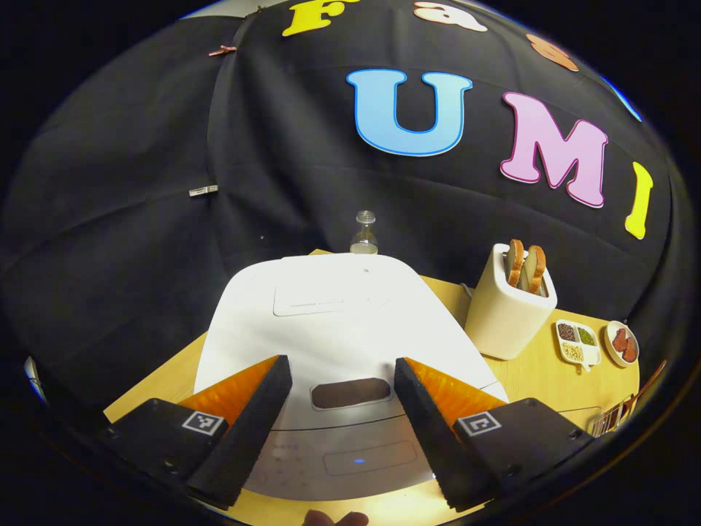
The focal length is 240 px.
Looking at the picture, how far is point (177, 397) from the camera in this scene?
0.747ft

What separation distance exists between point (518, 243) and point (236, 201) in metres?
0.839

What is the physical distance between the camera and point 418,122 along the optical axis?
0.462 m

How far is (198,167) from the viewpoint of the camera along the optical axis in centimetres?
62.6

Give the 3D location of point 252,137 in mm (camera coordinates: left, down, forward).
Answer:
(308, -459, 602)

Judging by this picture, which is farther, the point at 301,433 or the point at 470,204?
the point at 470,204

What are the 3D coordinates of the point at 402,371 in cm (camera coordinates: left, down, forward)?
(-3.4, 7.9, 13.3)

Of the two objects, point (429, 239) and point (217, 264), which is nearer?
point (429, 239)

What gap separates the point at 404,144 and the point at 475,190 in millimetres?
221

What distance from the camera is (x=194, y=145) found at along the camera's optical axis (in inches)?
22.52

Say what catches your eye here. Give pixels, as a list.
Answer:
- rice cooker (338, 321)

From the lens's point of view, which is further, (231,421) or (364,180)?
(364,180)

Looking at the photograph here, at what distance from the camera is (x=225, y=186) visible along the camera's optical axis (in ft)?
2.330

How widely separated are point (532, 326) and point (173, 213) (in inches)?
38.96

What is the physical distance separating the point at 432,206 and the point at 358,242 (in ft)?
0.799

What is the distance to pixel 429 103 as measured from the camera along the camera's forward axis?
1.388ft

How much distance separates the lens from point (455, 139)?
0.456 metres

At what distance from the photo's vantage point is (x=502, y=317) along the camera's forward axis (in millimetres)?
309
